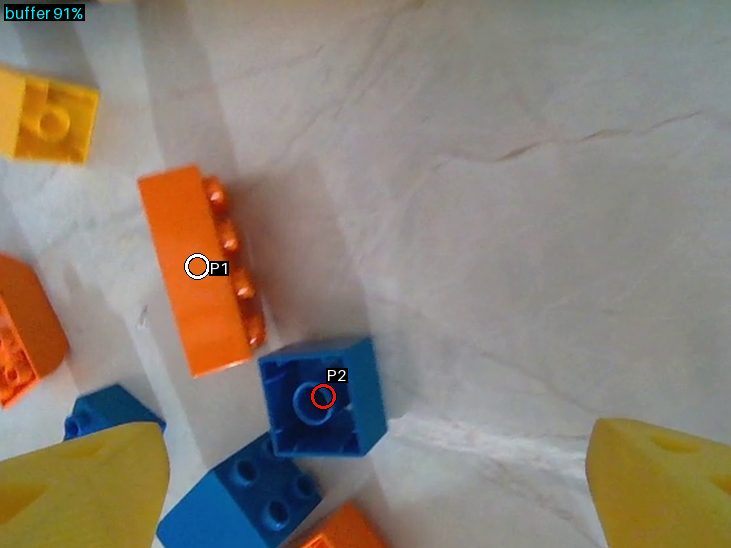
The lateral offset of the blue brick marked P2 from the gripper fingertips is 1.5 cm to the left.
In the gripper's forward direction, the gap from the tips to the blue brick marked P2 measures 5.9 cm.
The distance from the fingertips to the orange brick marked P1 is 9.1 cm.
